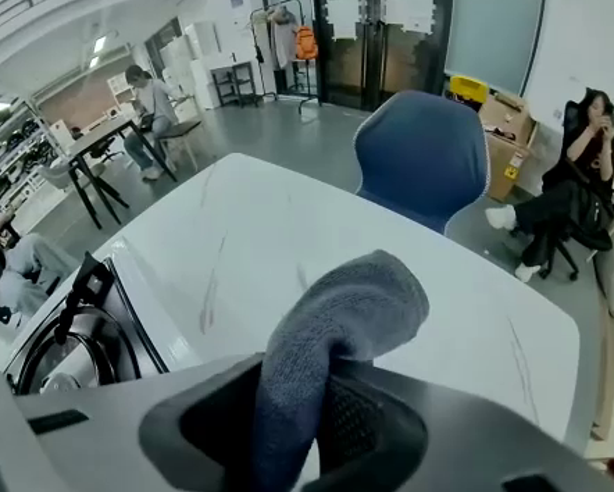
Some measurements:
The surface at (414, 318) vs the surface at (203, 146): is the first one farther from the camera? no
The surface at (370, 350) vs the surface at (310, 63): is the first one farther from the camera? no
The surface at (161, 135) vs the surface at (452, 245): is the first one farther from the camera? yes
